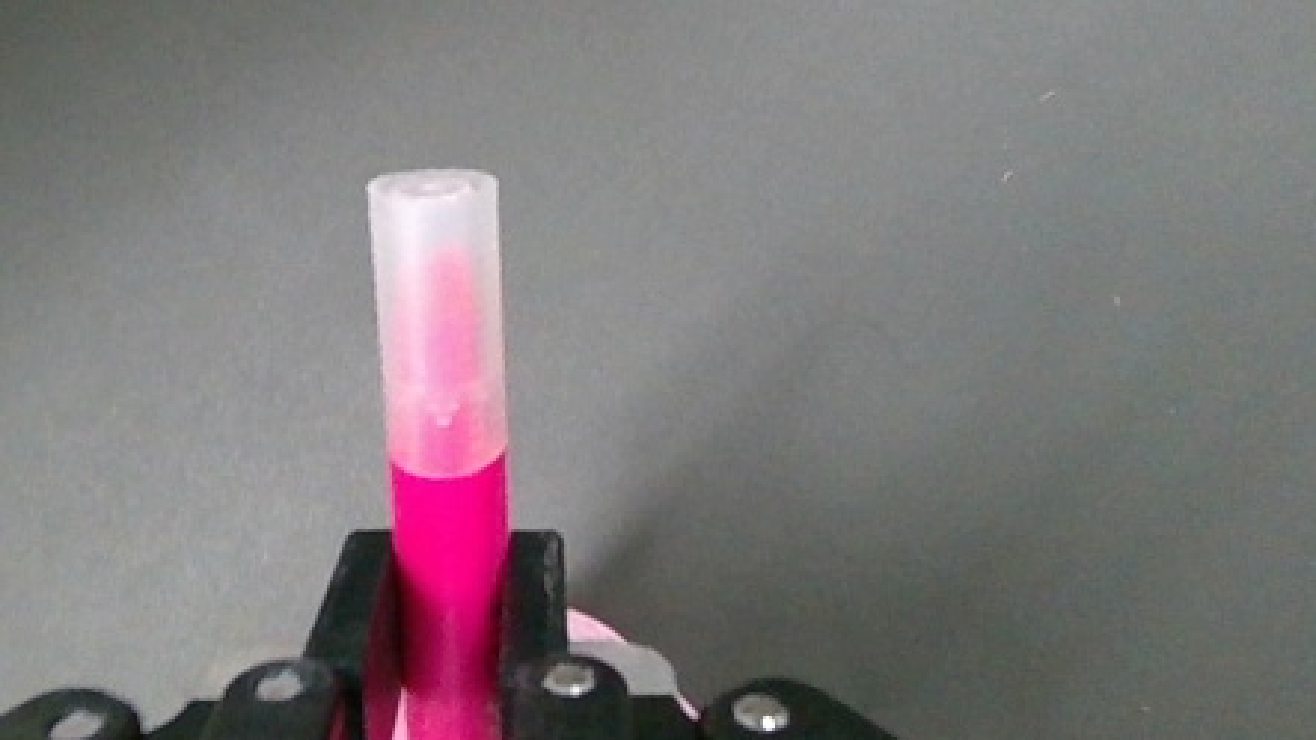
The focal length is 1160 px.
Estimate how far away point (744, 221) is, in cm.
31.7
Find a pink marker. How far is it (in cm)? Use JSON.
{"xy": [432, 218], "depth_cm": 13.0}
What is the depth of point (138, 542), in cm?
29.8
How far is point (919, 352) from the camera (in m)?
0.307
